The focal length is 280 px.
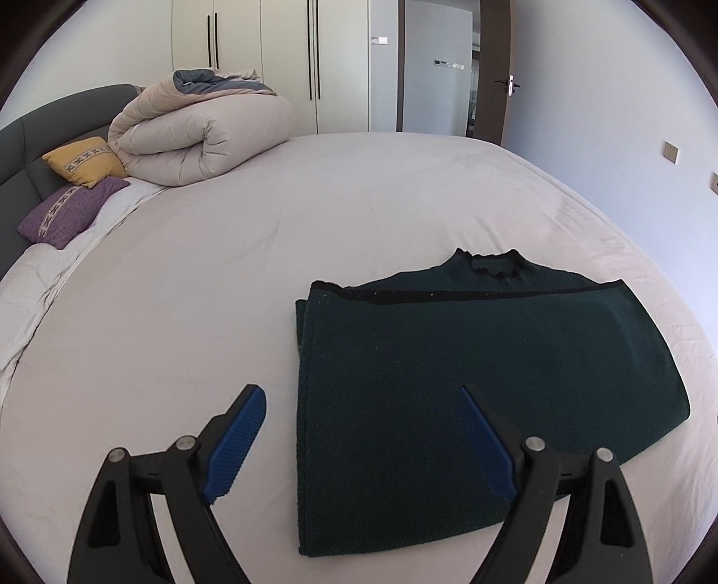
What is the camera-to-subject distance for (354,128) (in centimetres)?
150.7

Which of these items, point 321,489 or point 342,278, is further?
point 342,278

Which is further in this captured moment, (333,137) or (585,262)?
(333,137)

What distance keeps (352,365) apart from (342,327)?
3.5cm

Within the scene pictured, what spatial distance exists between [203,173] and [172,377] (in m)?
0.640

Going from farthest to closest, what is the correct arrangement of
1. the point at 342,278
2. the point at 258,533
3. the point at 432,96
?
the point at 432,96, the point at 342,278, the point at 258,533

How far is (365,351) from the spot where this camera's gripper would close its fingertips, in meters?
0.070

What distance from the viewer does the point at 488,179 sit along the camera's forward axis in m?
0.518

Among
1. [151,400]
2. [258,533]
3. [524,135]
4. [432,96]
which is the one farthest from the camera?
[432,96]

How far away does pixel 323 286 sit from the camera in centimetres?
24.3

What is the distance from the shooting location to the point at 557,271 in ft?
0.885

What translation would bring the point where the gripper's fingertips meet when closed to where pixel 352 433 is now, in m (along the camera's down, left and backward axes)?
(0.040, 0.004, -0.027)

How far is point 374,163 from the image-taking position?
1.911 feet

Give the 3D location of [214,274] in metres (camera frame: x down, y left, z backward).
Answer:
(-0.043, 0.172, -0.294)

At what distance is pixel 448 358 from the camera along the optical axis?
7.75 inches

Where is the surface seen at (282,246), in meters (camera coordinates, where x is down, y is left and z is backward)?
(-0.080, 0.097, -0.329)

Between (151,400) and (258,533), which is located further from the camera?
(151,400)

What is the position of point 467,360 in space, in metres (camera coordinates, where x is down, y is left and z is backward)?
(0.038, -0.082, -0.195)

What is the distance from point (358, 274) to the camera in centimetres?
28.6

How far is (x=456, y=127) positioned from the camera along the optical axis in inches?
92.17

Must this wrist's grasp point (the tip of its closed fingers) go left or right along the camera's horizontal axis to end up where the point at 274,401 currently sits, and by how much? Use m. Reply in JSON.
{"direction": "left", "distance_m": 0.061}

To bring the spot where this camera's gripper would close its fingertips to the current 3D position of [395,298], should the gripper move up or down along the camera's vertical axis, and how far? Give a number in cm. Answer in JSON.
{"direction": "up", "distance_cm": 4.6}

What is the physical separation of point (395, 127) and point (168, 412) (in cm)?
214.4

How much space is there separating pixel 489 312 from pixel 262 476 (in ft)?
0.729

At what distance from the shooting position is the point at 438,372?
7.44 inches

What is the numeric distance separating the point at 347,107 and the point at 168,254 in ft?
5.244

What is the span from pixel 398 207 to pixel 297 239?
0.547ft
